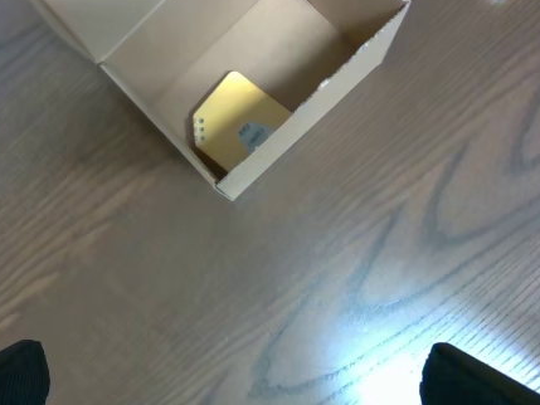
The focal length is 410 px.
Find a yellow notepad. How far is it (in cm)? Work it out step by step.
Pixel: (241, 116)
Edges: (207, 154), (262, 90)
Apparent span = √((262 - 207)² + (154 - 90)²) = 84 px
Physical span ≈ 7.9 cm
Distance = focal length × physical span / apparent span = 410 × 7.9 / 84 = 38.6 cm
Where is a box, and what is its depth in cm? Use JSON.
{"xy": [301, 40], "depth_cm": 39.5}
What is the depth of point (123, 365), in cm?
39.9
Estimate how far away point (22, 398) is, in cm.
8.5
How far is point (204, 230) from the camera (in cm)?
39.7
